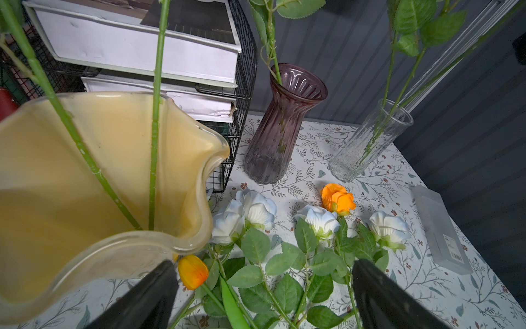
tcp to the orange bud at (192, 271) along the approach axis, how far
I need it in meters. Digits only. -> 0.101
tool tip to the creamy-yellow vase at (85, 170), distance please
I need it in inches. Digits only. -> 6.6
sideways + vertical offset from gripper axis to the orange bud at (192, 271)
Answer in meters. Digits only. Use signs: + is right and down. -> -0.097, 0.149
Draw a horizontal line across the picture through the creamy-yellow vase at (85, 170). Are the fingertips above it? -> no
